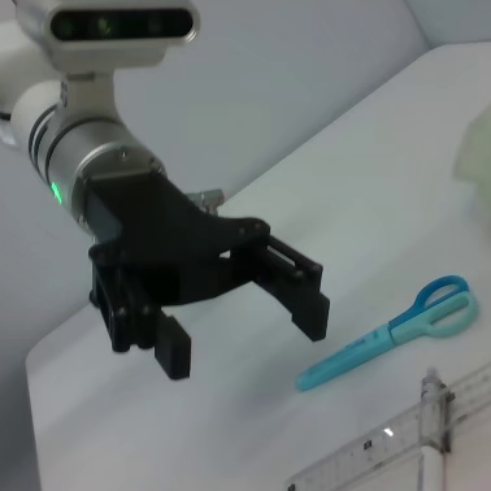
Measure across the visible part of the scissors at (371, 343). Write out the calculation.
Actual size ≈ 12.0 cm
Opposite edges: (296, 381), (472, 293)
Size in the image = √((472 - 296)² + (381 - 293)²) = 197 px
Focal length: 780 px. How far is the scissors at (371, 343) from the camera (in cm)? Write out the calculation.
Depth = focal length · actual size / size in the image = 780 · 12.0 / 197 = 47.5 cm
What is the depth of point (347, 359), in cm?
48.4
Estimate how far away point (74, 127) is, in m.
0.490
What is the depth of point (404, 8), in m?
0.945
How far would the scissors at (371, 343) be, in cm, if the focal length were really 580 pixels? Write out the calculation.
Depth = focal length · actual size / size in the image = 580 · 12.0 / 197 = 35.3 cm
